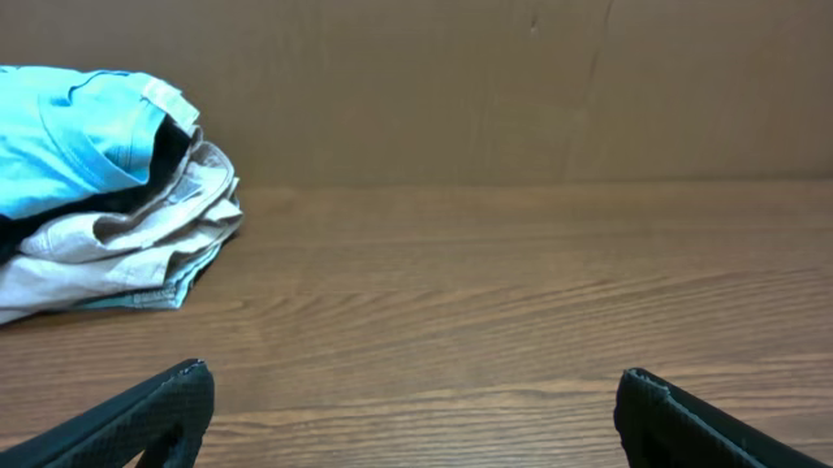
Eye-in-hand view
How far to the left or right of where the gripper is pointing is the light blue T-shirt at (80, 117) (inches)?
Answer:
It's 10.6 in to the left.
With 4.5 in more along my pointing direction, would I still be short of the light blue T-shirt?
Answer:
yes
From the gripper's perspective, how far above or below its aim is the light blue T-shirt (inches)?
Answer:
Estimate: 0.4 in up.
